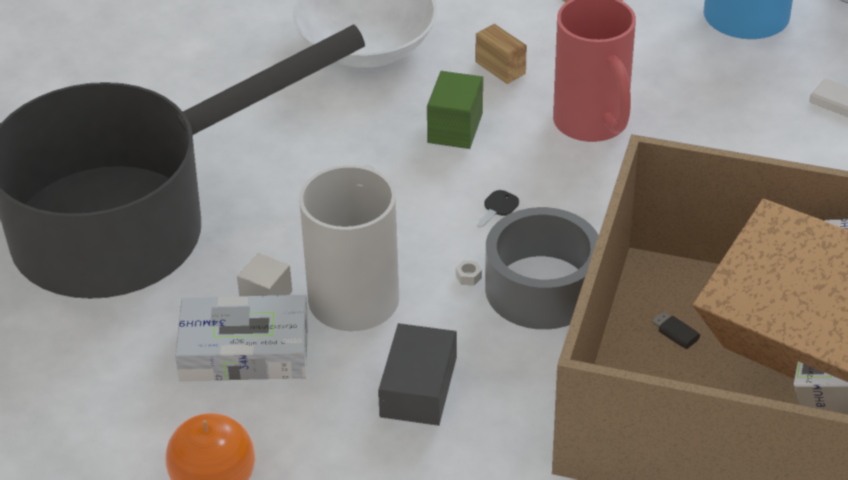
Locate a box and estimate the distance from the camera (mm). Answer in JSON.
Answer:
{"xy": [417, 374], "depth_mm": 1361}

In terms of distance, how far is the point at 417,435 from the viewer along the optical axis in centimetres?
135.9

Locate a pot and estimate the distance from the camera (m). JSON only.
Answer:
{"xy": [118, 167], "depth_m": 1.586}

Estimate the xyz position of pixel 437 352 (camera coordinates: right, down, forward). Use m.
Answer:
(0.010, 0.087, 1.377)

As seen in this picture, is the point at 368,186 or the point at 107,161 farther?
the point at 107,161

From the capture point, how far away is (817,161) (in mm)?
1581

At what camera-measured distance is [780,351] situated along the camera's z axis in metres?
1.289

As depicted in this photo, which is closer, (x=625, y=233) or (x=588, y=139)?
(x=625, y=233)

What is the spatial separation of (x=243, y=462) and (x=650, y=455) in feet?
0.963

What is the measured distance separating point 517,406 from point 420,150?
1.033 ft

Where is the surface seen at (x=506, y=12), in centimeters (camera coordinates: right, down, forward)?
(8.1, -22.3, 175.1)

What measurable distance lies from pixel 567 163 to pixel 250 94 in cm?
29.1

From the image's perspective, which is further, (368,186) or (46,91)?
(46,91)

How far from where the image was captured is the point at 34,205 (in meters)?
1.551

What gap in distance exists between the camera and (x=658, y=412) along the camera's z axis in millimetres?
1250

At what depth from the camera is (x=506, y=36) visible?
1661mm

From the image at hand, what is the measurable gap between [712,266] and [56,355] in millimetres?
541

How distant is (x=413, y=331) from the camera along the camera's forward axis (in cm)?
139.4

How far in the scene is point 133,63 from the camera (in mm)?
1702
